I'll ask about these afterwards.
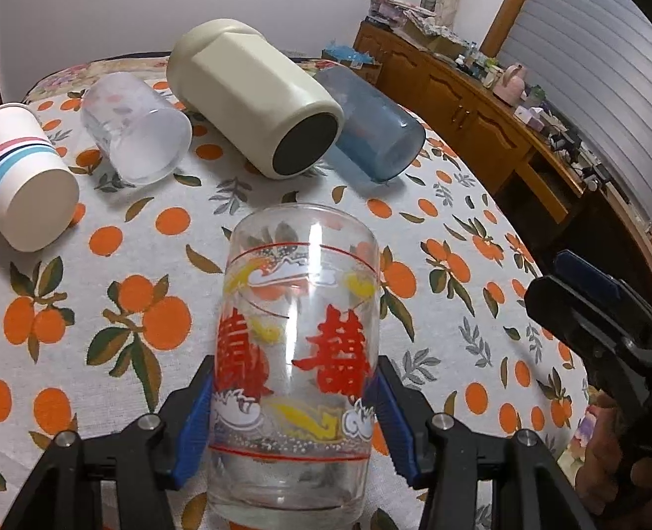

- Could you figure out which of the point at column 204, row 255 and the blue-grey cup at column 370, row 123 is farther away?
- the blue-grey cup at column 370, row 123
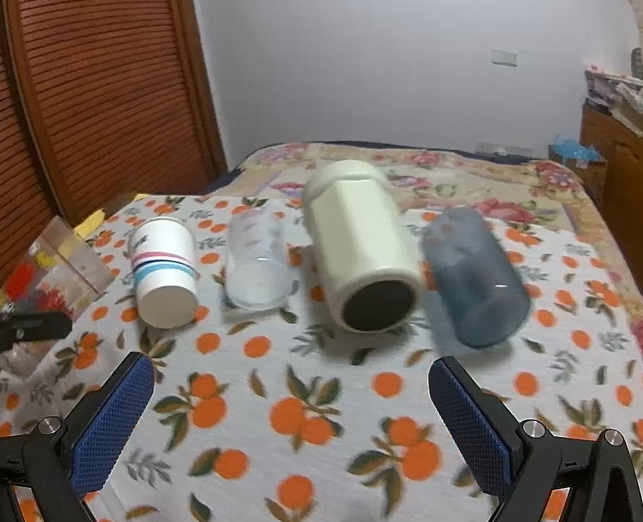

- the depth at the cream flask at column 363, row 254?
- 8.6 inches
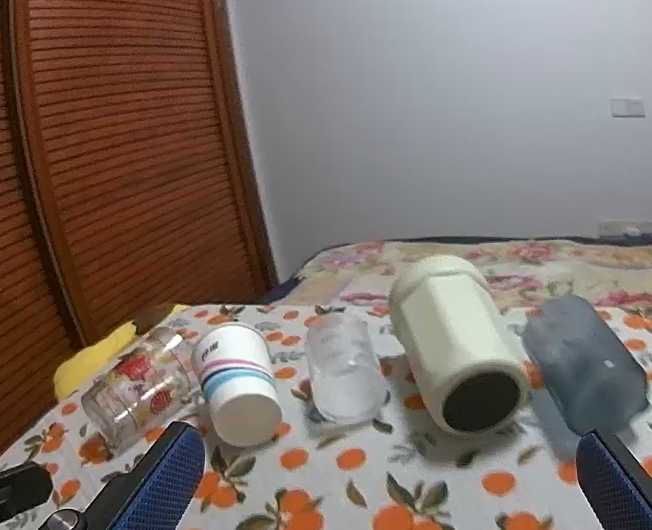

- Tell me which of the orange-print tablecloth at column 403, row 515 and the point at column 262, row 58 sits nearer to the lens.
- the orange-print tablecloth at column 403, row 515
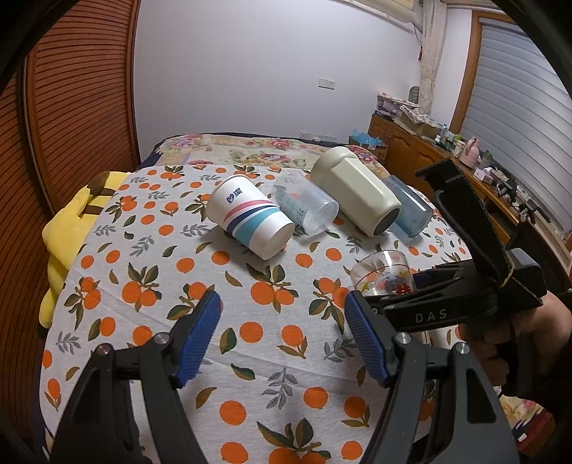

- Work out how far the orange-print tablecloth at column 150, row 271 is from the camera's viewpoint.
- 8.2 inches
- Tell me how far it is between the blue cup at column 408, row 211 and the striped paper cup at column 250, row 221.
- 9.9 inches
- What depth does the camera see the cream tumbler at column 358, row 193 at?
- 11.3 inches
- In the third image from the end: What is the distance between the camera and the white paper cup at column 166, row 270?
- 9.6 inches
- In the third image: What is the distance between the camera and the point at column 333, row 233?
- 98.8 inches
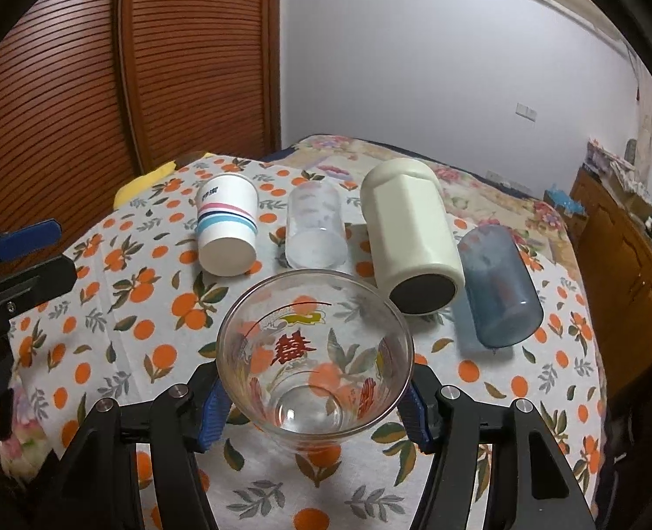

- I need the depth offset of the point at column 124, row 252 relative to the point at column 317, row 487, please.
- 5.2 inches
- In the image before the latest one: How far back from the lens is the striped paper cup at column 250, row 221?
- 8.7 inches
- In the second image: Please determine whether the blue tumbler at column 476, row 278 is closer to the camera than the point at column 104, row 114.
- yes
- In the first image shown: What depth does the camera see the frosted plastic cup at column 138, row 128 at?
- 5.4 inches
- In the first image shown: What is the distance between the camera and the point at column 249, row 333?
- 3.4 inches
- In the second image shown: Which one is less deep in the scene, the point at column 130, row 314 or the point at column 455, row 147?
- the point at column 130, row 314
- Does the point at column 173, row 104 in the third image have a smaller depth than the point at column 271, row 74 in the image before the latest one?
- yes
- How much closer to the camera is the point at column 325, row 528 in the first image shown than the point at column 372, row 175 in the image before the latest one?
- 9.4 inches
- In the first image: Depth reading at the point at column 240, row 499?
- 2.5 inches
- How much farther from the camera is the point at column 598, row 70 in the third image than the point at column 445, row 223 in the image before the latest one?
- 49.7 inches
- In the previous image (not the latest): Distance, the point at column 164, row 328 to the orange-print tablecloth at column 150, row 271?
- 2.8 inches
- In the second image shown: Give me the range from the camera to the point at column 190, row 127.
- 46.0 inches
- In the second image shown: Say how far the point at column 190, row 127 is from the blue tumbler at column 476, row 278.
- 49.7 inches
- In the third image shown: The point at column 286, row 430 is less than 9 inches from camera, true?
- no
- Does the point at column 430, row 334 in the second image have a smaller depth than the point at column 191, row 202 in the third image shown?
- yes
